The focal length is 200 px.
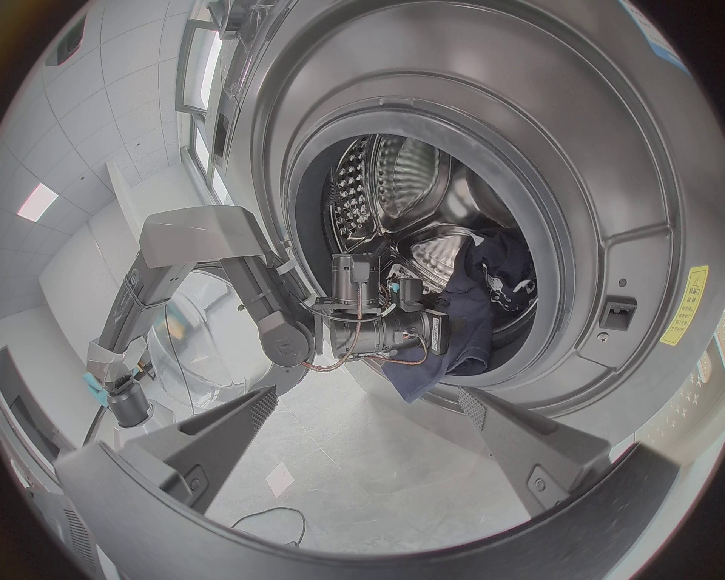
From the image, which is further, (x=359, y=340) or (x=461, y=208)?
(x=461, y=208)

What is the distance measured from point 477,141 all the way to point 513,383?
0.203 meters

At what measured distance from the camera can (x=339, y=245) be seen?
33.1cm

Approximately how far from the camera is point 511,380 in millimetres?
152

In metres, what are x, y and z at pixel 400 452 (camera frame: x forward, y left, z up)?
(0.416, -0.096, -0.424)

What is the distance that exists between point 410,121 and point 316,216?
0.643 feet

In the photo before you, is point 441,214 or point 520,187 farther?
point 441,214

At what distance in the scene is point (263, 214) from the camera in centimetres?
28.4

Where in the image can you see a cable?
(265, 511)

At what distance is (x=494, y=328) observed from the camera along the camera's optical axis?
0.730 feet

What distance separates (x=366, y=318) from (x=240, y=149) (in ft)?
0.932

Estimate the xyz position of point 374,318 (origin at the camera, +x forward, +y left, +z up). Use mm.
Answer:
(214, -12, -32)

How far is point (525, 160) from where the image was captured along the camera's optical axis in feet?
0.213

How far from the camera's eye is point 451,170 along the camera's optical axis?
0.312m

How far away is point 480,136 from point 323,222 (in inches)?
9.45

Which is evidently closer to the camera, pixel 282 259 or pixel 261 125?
pixel 261 125

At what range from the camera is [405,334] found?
228 mm

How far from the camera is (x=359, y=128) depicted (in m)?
0.107
